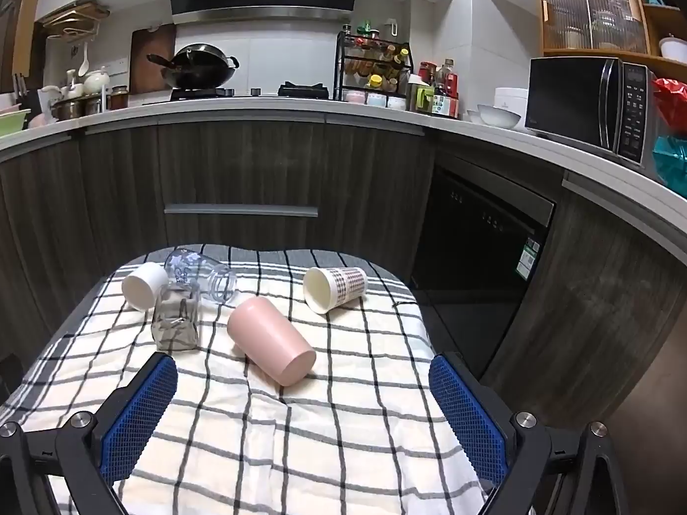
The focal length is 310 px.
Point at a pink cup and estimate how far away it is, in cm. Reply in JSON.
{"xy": [258, 328], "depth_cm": 36.4}
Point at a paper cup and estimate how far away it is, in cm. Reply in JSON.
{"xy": [327, 287], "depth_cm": 46.4}
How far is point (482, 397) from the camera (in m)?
0.075
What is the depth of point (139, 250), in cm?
116.3
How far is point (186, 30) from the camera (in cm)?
116.0
